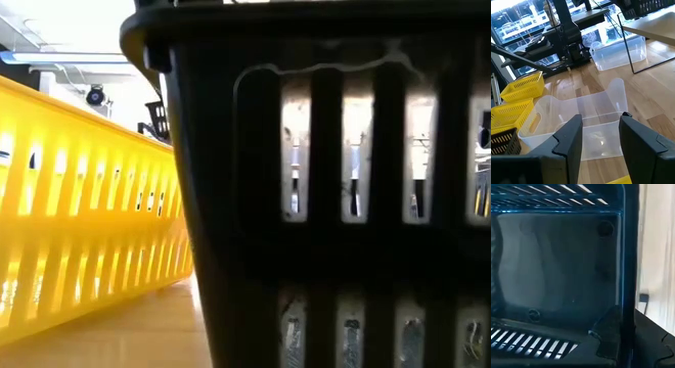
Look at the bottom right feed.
* **the black basket located at (538, 270) depth (from camera):** 22.9 cm
* **pixel (647, 187) depth (from camera):** 26.8 cm
* **pixel (591, 214) depth (from camera):** 19.2 cm
* **pixel (653, 346) depth (from camera):** 6.4 cm
* **pixel (656, 226) depth (from camera):** 27.1 cm
* **pixel (549, 234) depth (from camera):** 21.5 cm
* **pixel (576, 214) distance from viewpoint:** 19.8 cm
* **straight-line distance the black basket located at (538, 270) to pixel (653, 346):** 18.0 cm
